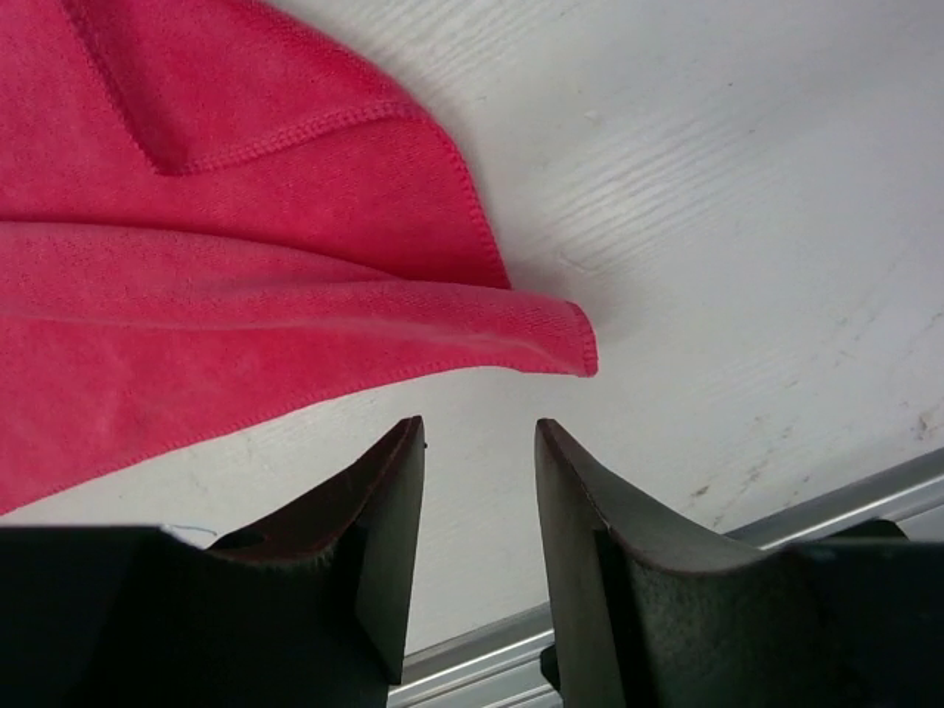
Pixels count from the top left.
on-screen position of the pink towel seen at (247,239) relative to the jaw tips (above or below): above
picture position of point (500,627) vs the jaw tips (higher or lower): lower
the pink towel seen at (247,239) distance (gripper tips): 139 mm
